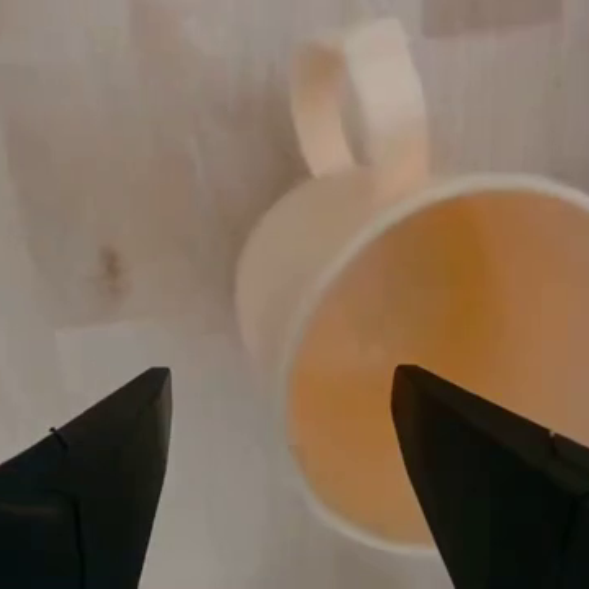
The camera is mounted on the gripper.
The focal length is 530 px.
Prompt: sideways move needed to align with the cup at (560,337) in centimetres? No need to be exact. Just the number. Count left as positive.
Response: -7

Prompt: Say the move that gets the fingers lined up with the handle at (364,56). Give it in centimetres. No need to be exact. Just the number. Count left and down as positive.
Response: [-2, -6]

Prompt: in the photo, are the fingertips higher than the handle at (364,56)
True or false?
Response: false

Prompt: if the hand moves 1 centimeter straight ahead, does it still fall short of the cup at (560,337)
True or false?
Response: true

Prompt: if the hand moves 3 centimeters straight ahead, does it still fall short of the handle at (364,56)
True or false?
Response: false

